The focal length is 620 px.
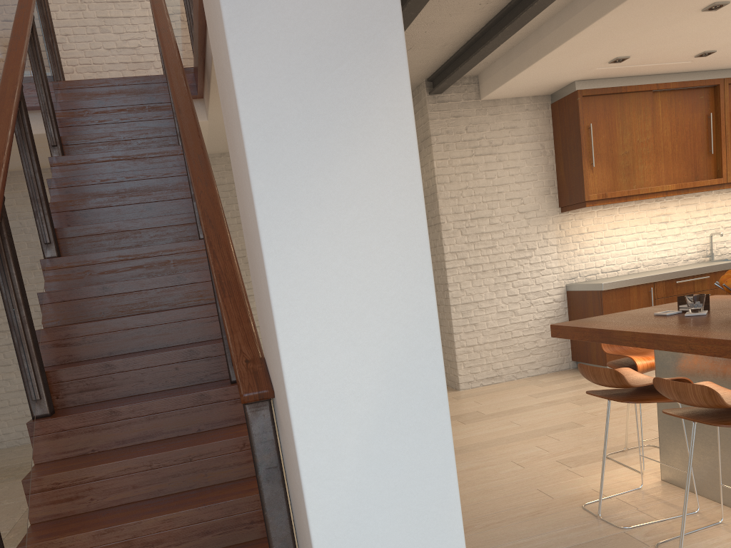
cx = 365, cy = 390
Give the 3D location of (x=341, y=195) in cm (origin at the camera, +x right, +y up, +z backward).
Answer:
(-6, 50, -159)

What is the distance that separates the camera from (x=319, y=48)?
60.2 inches

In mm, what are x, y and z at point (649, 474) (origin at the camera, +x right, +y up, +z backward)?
(1621, -481, -3554)

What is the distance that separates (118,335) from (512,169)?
452cm

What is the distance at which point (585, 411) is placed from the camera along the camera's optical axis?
5033mm

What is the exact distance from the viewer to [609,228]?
6.64m

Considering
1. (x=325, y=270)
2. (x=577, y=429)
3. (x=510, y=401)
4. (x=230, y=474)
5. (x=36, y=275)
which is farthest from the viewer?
(x=510, y=401)

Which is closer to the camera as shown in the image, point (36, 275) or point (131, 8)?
point (36, 275)

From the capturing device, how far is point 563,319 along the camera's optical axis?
6650 mm

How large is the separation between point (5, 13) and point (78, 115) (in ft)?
3.44

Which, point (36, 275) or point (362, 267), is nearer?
point (362, 267)

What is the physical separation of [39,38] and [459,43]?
10.6 feet

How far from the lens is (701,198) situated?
687 cm

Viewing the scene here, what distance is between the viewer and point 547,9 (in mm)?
4586

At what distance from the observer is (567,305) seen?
663cm

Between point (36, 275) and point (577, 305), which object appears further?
point (577, 305)

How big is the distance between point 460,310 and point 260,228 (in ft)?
16.2

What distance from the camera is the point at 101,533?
7.82 feet

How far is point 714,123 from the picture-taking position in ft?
20.8

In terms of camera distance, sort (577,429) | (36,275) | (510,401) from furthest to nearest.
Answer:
(510,401)
(577,429)
(36,275)

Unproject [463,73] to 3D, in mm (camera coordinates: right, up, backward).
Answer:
(849, 2741, -5381)

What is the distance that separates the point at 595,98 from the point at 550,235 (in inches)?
51.8

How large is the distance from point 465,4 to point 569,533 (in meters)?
3.59
